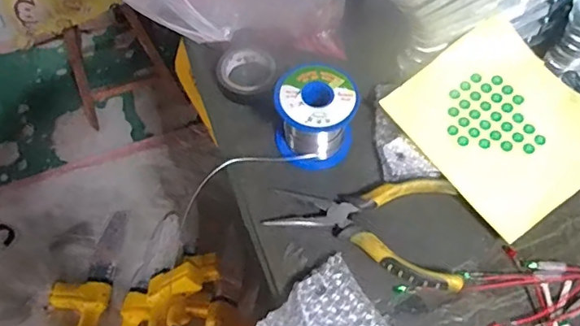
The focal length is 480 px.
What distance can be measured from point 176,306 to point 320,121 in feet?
2.517

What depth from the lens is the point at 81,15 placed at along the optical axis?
3.109 feet

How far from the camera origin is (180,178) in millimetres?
1321

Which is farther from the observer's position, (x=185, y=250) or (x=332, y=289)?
(x=185, y=250)

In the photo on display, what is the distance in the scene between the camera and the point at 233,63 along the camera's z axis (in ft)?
1.526

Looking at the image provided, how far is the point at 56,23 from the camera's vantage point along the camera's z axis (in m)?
0.941

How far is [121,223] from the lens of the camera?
3.970 ft

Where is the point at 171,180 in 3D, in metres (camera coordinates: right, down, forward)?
(-0.323, 0.045, 1.315)

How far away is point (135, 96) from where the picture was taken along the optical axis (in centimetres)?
135.0

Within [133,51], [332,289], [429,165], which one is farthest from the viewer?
[133,51]

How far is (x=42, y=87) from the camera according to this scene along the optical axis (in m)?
1.461

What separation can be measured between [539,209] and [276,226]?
0.670 feet

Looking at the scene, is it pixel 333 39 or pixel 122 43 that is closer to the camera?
pixel 333 39

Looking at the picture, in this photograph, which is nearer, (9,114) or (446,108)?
(446,108)

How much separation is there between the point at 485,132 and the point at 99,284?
0.987m

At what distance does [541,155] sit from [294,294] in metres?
0.225

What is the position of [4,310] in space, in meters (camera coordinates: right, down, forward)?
(-0.673, 0.348, 1.156)

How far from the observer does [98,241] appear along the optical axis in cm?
118.2

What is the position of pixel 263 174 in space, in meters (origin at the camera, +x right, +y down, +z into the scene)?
(-0.022, 0.009, 0.403)

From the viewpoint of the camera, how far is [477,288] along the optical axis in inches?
14.31

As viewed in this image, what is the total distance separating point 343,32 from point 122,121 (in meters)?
1.035

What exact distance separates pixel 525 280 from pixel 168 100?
3.778 feet

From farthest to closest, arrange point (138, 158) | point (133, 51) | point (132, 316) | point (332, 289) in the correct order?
1. point (133, 51)
2. point (138, 158)
3. point (132, 316)
4. point (332, 289)
